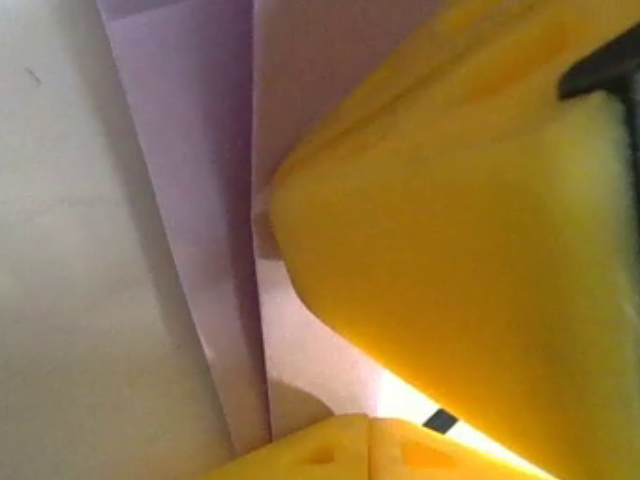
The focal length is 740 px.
Operator: depth from camera for point (498, 10)
(in cm) Tell me briefly.
Robot: 6.6 centimeters from the camera.
Operator: How much distance lies between point (284, 10) and point (348, 105), point to point in cm? Tell me briefly.
Robot: Best guess: 1.2 centimeters.
Operator: camera to point (198, 231) distance pls
(in cm) Tell me briefly.
Robot: Roughly 7.9 centimeters from the viewpoint.
Operator: More than 10 centimeters between the camera and point (348, 105)? Reply YES or NO.
Robot: NO.
Operator: Please tell me the depth of point (387, 297) as seen from the camera. (in cm) Tell me briefly.
Robot: About 6.6 centimeters from the camera.
Operator: How far are point (198, 231) and point (498, 10) from each other in cm? Tell me briefly.
Robot: Somewhere around 3.8 centimeters.
Operator: For this image, is point (224, 229) less than 20 centimeters away from the camera? Reply YES or NO.
Robot: YES.
Operator: Camera-to-point (284, 10) range in cm? Tell me briefly.
Robot: 7.9 centimeters from the camera.
